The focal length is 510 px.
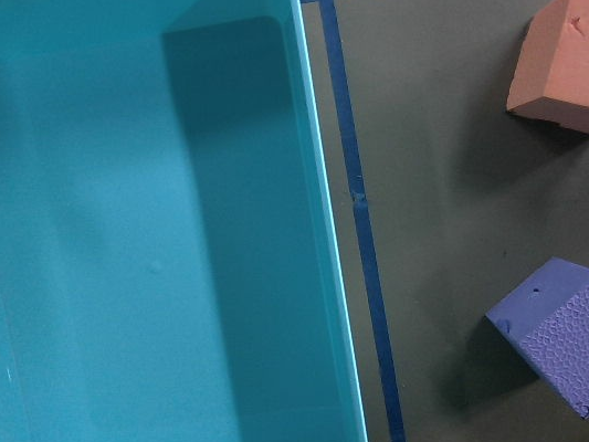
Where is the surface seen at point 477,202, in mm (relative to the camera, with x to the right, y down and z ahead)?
(122, -12, 343)

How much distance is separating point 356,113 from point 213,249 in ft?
0.436

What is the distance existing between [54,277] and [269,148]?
17.4 centimetres

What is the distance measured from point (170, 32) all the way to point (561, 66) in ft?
0.785

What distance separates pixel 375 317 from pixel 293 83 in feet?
0.548

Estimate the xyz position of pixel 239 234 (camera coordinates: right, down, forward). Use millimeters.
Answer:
(-38, 9, 351)

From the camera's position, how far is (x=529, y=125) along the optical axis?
0.337m

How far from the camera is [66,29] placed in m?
0.312

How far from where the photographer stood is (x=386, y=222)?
34.6cm

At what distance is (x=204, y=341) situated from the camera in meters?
0.359

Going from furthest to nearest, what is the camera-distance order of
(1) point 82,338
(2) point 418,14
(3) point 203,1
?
(1) point 82,338 → (2) point 418,14 → (3) point 203,1

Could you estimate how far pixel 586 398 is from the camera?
29.1cm

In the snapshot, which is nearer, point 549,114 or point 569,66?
point 569,66

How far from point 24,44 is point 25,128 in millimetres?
56

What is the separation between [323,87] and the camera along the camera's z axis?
0.340 metres

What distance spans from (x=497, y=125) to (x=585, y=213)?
0.273 ft

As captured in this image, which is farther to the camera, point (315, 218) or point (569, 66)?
point (315, 218)

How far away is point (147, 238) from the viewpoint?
13.92 inches

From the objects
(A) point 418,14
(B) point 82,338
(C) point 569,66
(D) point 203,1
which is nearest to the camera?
(C) point 569,66

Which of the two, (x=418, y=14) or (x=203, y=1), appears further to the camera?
(x=418, y=14)

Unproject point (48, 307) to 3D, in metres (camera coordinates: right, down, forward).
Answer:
(-0.172, 0.061, 0.360)

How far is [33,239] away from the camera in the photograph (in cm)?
35.6

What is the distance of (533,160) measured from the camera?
13.33 inches
